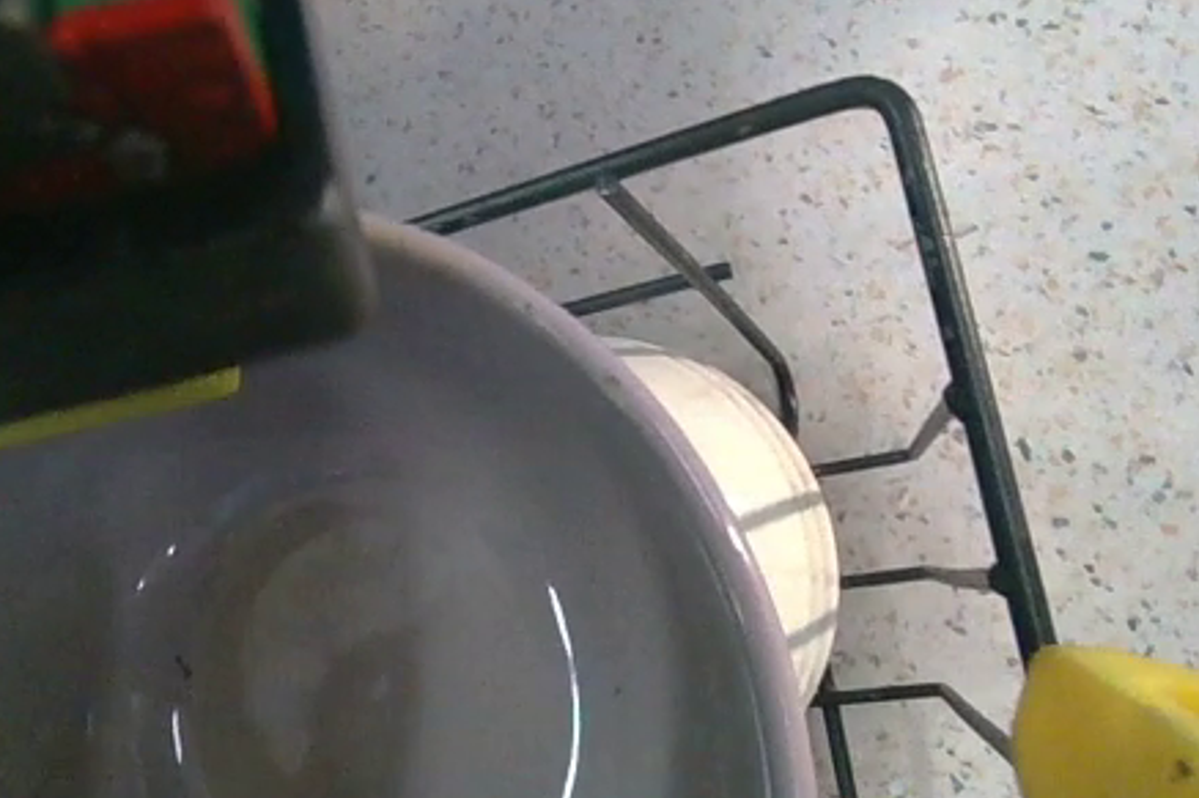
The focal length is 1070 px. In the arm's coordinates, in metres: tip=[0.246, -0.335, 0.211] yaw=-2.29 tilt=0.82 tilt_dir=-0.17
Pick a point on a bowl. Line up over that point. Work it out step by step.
Bowl: pixel (380, 656)
Going straight down, the gripper lands at: (884, 593)
Gap right in the picture ≈ -0.041 m
Gap up in the picture ≈ -0.002 m
Picture right, in the arm's axes = (cos(yaw), sin(yaw)) = (cos(-2.29), sin(-2.29)) = (-0.659, -0.752)
Picture up, in the arm's axes = (-sin(yaw), cos(yaw)) = (0.752, -0.659)
Move = gap right * picture right + gap up * picture up = -0.041 * (-0.659, -0.752) + (-0.002) * (0.752, -0.659) = (0.026, 0.032) m
New position = tip + move = (0.246, -0.335) + (0.026, 0.032) = (0.272, -0.303) m
Distance to move = sqrt(0.026^2 + 0.032^2) = 0.041 m
Lined up already (within 0.02 m)? 0.041 >= 0.02, so no
